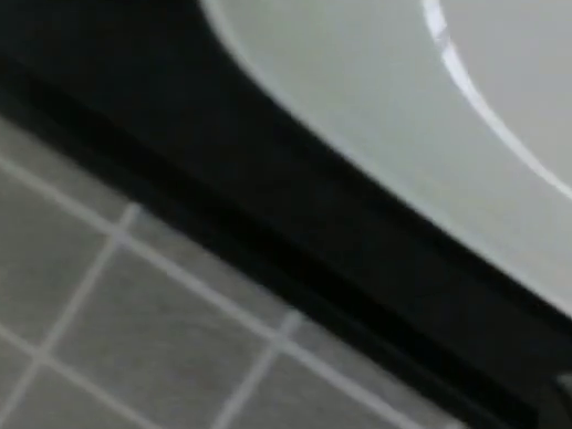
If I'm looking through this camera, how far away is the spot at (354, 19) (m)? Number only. 0.24
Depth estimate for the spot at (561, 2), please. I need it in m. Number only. 0.24
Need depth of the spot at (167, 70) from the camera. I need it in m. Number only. 0.24
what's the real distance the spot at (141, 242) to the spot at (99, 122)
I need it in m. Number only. 0.03
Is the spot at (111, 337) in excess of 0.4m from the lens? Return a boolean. False
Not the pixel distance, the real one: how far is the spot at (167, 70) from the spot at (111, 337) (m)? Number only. 0.07
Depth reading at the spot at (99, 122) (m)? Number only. 0.24
